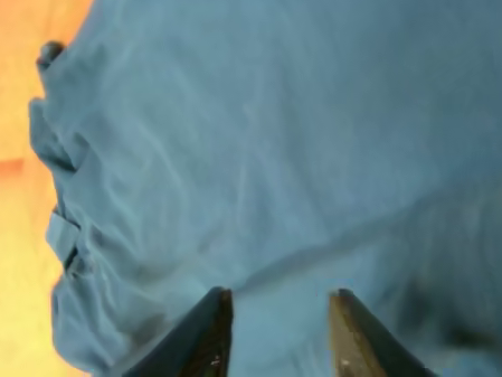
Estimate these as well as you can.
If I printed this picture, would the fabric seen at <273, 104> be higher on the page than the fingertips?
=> Yes.
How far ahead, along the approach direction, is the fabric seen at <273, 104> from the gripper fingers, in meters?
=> 0.114 m from the fingertips.
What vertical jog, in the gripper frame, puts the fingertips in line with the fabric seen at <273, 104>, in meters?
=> Move the gripper 0.026 m up.
